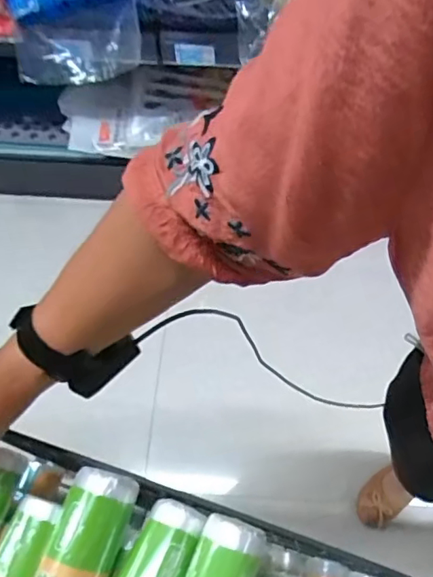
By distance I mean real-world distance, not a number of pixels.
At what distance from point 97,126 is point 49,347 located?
112.9 cm

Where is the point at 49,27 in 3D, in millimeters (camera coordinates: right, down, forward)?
(-315, -496, 1147)

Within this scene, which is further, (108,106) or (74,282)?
(108,106)

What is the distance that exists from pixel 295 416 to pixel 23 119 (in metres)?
1.045

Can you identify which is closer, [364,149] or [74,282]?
[364,149]

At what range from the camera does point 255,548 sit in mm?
426

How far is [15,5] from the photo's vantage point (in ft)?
3.780

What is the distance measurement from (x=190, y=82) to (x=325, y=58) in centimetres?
130.1

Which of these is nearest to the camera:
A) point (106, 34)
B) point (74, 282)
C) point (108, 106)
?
point (74, 282)

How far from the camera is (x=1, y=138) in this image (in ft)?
4.912

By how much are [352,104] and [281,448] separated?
3.822 ft

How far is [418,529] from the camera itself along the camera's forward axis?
1134 millimetres

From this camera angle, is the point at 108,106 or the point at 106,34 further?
the point at 108,106

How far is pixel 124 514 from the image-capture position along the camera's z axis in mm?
474

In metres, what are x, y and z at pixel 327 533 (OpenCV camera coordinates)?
(0.257, 0.567, 1.130)

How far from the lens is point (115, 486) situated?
0.471 metres

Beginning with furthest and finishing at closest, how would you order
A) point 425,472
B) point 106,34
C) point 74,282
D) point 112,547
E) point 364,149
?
point 106,34, point 425,472, point 112,547, point 74,282, point 364,149

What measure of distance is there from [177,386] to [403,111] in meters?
1.104

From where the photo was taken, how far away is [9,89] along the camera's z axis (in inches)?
54.09

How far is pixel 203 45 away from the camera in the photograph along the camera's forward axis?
3.790 feet

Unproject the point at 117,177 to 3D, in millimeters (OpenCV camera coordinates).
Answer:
(-260, -291, 1541)

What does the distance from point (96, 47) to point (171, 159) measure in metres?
0.937

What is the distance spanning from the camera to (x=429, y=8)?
0.557 feet
